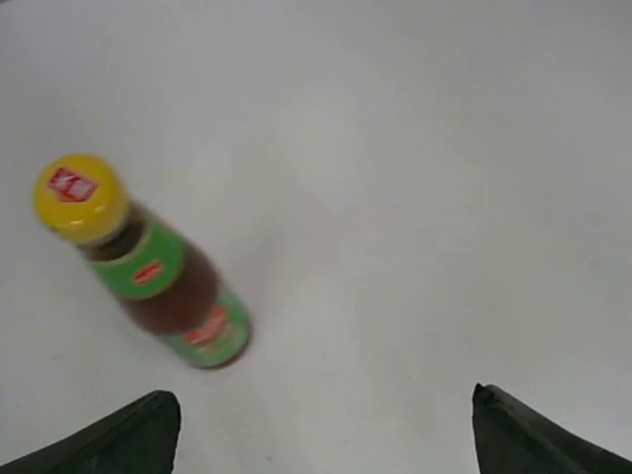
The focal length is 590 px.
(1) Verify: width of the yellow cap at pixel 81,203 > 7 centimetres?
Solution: no
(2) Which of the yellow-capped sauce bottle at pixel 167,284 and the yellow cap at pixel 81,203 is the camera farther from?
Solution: the yellow-capped sauce bottle
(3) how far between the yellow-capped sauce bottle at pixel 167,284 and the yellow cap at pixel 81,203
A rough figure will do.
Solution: 6 centimetres
